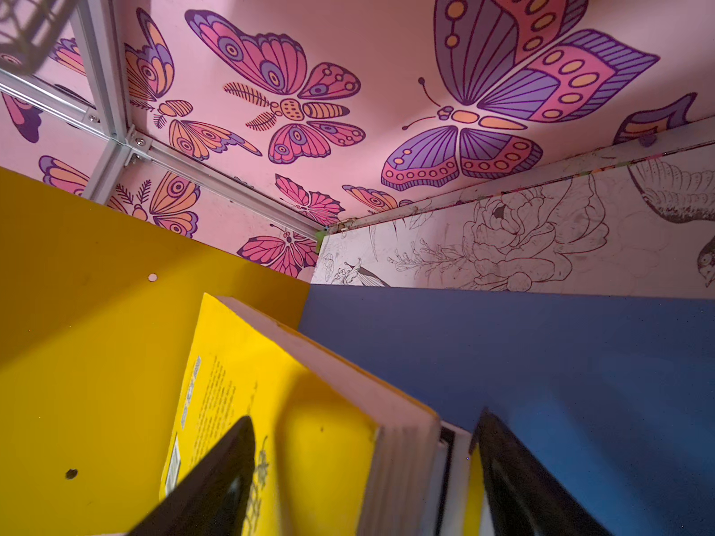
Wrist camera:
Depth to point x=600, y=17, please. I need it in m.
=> approx. 0.187 m
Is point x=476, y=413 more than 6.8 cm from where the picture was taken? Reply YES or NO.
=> YES
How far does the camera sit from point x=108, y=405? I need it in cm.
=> approx. 21.3 cm
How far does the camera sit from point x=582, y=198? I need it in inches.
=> approx. 10.4 in
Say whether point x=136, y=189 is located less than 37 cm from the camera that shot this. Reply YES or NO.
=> NO
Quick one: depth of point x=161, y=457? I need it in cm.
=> approx. 22.8 cm
